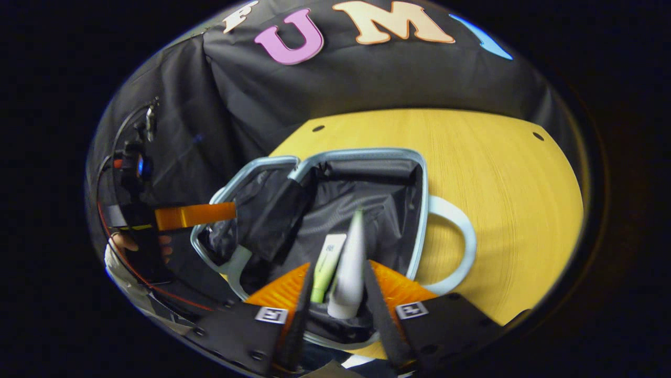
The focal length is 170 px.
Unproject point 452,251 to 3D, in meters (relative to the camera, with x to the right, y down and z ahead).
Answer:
(0.172, 0.098, 0.189)

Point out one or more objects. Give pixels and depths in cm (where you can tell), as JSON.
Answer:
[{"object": "green-and-white tube", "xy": [329, 260]}, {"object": "white tube", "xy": [351, 268]}, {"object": "white handle", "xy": [461, 247], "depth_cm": 18.7}, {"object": "yellow table", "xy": [513, 199]}]

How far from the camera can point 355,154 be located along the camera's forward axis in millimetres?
302

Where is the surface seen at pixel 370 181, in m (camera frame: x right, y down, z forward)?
(0.069, -0.025, 0.319)

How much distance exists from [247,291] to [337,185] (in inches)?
11.46

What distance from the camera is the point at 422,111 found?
0.492 metres

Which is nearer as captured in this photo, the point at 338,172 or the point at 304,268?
the point at 304,268

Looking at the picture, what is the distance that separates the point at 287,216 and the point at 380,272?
0.222 meters

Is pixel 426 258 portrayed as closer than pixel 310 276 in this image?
No

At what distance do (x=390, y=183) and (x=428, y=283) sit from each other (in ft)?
0.680

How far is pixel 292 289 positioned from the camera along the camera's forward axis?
87 millimetres

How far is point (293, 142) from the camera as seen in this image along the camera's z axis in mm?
626

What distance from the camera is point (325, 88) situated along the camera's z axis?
534mm

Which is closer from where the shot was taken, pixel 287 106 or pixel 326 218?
pixel 326 218

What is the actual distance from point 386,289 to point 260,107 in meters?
0.884

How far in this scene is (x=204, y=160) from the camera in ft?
2.292

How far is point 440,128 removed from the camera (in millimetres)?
394

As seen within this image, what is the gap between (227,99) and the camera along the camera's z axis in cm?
58.4
